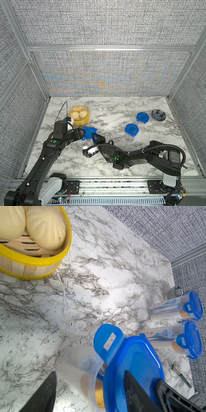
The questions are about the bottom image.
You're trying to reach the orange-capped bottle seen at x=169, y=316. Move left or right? right
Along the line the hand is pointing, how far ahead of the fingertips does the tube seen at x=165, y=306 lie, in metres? 0.305 meters
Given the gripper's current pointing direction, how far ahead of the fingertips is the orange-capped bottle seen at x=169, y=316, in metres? 0.284 meters
